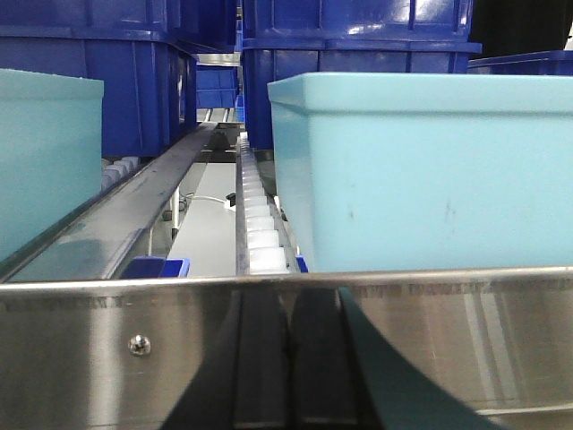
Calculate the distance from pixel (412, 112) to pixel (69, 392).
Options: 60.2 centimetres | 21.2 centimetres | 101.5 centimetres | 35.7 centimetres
21.2 centimetres
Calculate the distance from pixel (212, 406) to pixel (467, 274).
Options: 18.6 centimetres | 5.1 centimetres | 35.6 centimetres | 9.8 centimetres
18.6 centimetres
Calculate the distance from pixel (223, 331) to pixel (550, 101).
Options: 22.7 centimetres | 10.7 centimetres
22.7 centimetres
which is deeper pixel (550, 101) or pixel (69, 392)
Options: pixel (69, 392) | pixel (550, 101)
pixel (550, 101)
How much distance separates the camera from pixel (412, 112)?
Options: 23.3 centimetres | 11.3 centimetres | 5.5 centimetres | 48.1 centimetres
23.3 centimetres
